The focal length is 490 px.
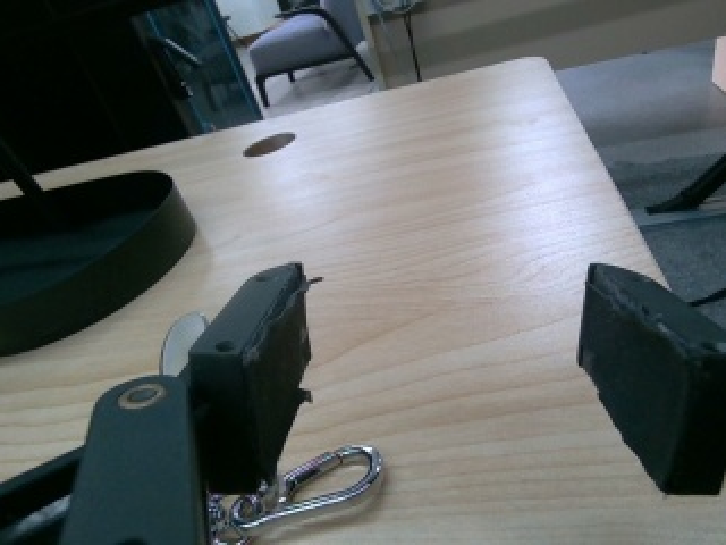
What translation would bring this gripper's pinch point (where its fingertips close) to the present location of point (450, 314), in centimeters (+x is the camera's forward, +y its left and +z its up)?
(8.4, -1.7, -1.0)

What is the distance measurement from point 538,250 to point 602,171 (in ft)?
0.25

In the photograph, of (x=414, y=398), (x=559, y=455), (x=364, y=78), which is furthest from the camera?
(x=364, y=78)

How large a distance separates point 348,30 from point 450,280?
324.1 cm

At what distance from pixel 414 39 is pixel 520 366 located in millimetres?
1461

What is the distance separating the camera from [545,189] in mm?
249

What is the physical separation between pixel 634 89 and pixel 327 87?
2.05 meters

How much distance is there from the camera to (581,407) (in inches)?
5.63

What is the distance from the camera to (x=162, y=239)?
0.979ft

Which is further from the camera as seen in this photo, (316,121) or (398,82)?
(398,82)

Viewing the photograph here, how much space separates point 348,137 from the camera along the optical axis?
40.3cm

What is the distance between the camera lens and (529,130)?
31.2 centimetres

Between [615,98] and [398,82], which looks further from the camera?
[615,98]

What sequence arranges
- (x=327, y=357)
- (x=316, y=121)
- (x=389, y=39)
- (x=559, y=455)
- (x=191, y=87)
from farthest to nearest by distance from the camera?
(x=191, y=87)
(x=389, y=39)
(x=316, y=121)
(x=327, y=357)
(x=559, y=455)

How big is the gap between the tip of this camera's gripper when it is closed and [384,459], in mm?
66

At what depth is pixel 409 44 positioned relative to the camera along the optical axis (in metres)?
1.43

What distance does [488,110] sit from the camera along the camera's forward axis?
0.36m

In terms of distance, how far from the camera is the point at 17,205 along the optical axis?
0.41 m

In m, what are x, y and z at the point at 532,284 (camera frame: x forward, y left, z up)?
(0.194, -0.068, -0.005)

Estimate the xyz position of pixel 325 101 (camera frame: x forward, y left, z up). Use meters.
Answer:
(3.133, 0.228, 1.078)

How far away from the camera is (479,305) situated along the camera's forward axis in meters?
0.19

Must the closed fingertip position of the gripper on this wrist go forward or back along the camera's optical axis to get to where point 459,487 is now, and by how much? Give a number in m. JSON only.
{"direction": "forward", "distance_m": 0.025}

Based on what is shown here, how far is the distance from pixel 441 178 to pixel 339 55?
3209 mm

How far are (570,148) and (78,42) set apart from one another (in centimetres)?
142.5

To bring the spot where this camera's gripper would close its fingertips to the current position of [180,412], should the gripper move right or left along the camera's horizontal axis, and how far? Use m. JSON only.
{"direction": "left", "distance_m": 0.042}

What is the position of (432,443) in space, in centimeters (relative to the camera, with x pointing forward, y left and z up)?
(15.0, -2.1, -5.3)

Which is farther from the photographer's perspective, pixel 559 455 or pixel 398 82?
pixel 398 82
